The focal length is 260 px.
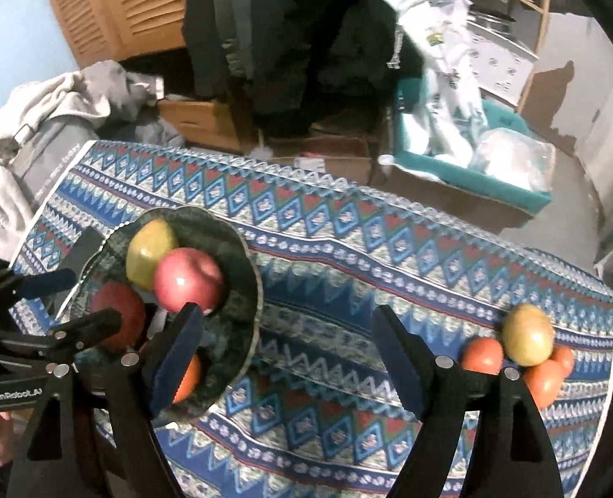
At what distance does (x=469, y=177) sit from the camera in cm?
36.7

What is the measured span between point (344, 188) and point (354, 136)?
450mm

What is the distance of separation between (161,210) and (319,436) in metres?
0.292

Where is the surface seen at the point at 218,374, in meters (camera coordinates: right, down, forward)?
(-0.076, 0.114, 0.206)

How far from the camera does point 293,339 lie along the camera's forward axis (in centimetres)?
22.2

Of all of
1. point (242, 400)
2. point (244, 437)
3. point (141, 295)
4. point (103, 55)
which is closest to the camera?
point (244, 437)

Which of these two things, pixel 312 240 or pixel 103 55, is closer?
pixel 312 240

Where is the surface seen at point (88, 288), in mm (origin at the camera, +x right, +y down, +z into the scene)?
(-269, 53, 238)

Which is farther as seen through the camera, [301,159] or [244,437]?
[301,159]

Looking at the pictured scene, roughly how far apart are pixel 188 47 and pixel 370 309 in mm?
632

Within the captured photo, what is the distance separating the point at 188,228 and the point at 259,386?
0.181 meters

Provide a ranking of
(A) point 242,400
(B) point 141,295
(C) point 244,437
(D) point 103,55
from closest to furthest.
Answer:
1. (C) point 244,437
2. (A) point 242,400
3. (B) point 141,295
4. (D) point 103,55

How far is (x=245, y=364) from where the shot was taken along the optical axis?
7.22 inches

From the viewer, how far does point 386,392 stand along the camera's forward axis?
0.216 m

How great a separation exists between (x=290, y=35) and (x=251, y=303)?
42.5cm

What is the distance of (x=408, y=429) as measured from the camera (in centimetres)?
20.0

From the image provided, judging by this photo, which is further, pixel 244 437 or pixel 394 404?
pixel 394 404

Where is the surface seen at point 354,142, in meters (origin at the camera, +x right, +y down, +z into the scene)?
(0.132, -0.284, 0.657)

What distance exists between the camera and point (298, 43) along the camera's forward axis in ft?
1.166

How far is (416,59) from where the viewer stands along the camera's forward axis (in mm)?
364

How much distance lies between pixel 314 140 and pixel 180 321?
673 mm

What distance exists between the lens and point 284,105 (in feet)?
1.511

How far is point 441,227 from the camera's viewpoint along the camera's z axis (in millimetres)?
278
